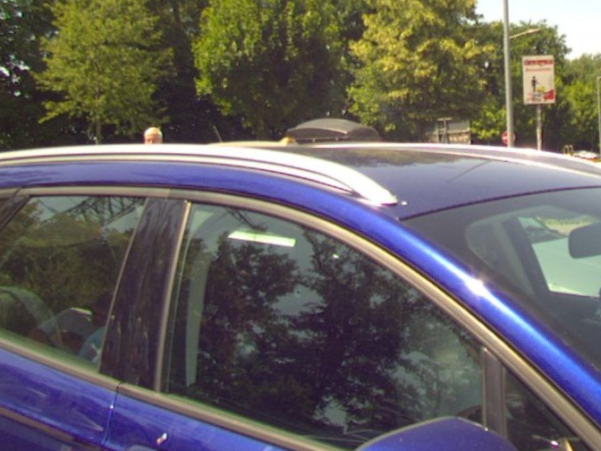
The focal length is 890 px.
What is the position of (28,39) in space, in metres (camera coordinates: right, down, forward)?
(-11.41, -7.63, 38.15)

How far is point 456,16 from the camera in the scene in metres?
23.8

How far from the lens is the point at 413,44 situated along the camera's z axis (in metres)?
24.1

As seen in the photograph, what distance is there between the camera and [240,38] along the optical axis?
115 feet

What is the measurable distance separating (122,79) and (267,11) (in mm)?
6340

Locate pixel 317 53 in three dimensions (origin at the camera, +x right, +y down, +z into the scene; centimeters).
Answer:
(74, -677, 3576)

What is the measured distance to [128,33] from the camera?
3358cm

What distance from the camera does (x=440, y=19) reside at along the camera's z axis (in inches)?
945

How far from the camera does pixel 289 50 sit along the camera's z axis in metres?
34.4

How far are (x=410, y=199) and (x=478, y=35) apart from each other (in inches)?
888

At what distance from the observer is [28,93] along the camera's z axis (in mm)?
38906

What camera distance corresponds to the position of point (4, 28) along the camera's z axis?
42162 mm

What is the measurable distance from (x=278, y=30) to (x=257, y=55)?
127 cm

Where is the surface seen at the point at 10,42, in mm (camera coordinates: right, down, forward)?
(-12102, -7501, 38001)

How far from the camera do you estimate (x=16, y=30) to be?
40.2 metres
